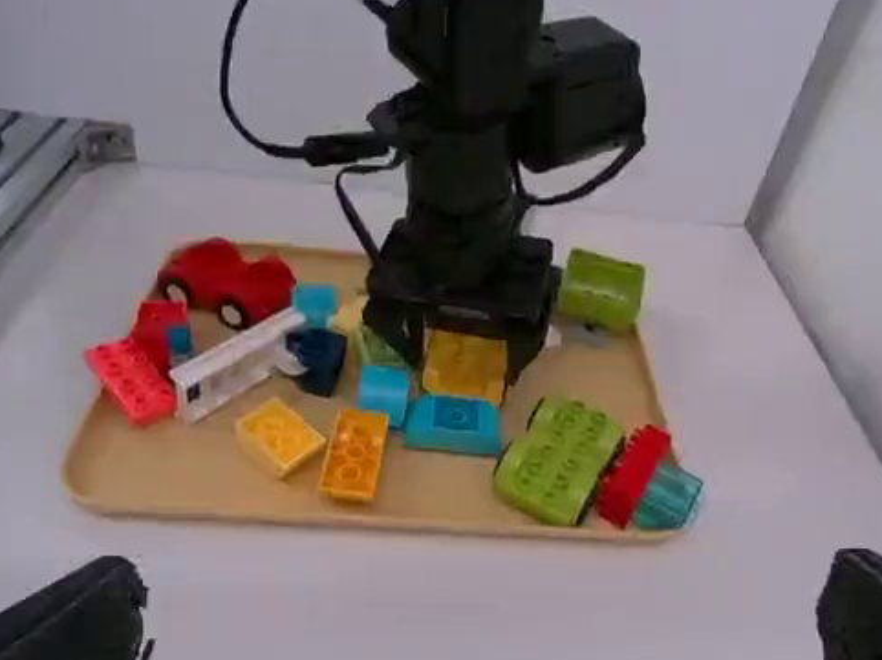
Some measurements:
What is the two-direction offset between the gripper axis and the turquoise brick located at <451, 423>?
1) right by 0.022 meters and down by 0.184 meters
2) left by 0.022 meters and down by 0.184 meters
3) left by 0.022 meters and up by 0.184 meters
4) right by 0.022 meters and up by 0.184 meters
2) left by 0.022 meters and down by 0.184 meters
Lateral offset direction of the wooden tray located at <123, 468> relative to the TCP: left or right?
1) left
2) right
1) left
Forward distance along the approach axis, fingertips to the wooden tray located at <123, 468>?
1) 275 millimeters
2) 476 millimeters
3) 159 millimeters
1) 275 millimeters
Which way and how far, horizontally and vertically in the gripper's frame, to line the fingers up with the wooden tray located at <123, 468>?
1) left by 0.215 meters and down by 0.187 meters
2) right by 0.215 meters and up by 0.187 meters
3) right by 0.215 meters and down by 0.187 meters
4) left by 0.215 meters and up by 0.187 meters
1) left by 0.215 meters and down by 0.187 meters
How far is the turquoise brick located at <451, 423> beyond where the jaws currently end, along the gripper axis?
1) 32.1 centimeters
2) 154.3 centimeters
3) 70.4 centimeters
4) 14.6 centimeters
1) 32.1 centimeters
